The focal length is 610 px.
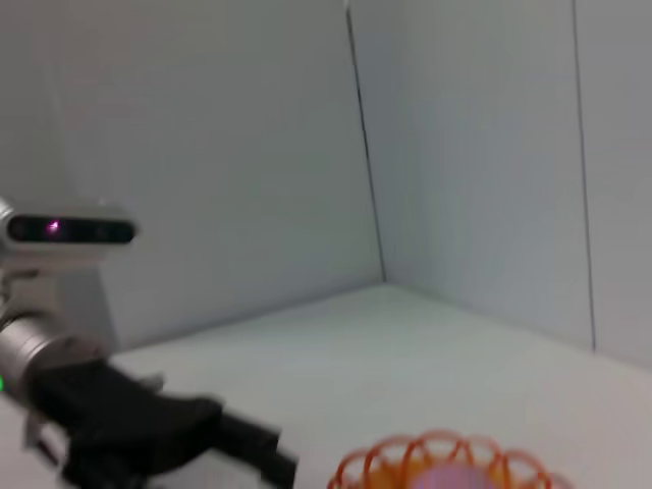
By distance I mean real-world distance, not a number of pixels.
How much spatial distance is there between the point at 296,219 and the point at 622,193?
499 mm

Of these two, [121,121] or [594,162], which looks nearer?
[594,162]

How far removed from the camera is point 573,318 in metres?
0.629

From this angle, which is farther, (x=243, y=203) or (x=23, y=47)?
(x=243, y=203)

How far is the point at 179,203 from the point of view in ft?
2.815

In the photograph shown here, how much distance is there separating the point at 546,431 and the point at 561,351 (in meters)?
0.161

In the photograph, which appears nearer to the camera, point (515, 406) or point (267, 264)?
point (515, 406)

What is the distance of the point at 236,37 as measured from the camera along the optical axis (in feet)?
2.806

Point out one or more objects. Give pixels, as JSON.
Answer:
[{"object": "basket", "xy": [448, 472]}]

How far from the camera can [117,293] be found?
0.847 metres

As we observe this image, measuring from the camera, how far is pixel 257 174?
89.4cm

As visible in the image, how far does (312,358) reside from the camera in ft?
2.345

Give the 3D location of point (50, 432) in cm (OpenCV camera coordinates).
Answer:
(-28.0, 18.5, 61.8)

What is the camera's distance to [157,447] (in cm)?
33.6

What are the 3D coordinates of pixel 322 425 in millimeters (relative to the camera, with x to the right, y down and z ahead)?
(-9, 159, 549)

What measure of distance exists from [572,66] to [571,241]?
164 millimetres

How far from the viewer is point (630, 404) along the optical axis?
505 mm

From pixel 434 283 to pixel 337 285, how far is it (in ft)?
0.566
